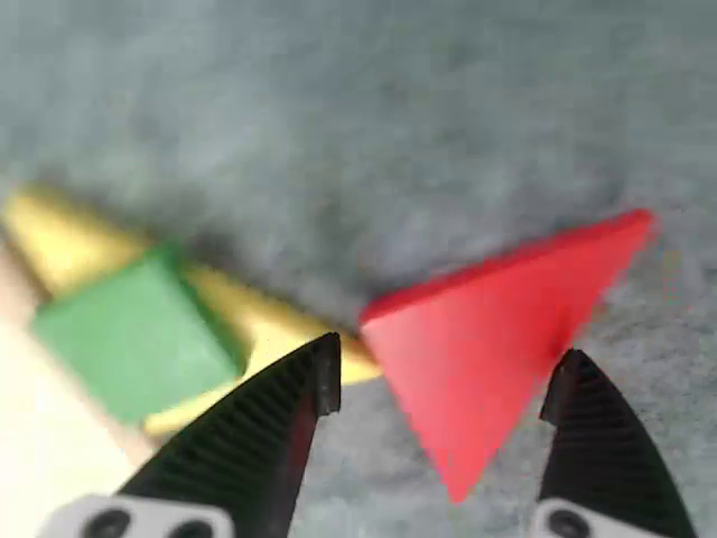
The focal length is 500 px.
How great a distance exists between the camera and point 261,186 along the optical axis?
0.12 metres

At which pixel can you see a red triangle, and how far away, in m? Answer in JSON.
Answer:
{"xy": [494, 335], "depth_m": 0.125}

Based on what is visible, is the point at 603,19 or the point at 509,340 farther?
the point at 509,340

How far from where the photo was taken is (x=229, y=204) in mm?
119

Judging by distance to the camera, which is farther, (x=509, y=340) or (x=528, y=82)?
(x=509, y=340)

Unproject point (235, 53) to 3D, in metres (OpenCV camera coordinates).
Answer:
(-0.027, -0.044, 0.103)

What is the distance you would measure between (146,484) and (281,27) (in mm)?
86

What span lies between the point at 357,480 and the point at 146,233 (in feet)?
0.34

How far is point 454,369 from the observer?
0.426 ft

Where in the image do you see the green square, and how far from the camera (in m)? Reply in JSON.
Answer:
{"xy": [134, 331], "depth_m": 0.119}

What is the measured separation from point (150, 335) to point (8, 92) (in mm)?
60

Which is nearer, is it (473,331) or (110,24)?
(110,24)

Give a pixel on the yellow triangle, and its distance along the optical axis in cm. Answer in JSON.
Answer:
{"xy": [67, 241], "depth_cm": 11.5}

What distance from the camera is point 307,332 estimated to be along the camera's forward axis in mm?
129

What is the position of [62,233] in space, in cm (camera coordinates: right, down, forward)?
(-6.9, -0.8, 11.4)

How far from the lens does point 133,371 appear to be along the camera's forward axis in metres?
0.12

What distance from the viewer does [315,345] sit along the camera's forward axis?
0.12 m

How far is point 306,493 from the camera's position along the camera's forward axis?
17.0 cm

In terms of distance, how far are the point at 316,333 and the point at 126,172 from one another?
0.06 m

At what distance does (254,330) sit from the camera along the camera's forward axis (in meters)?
0.13
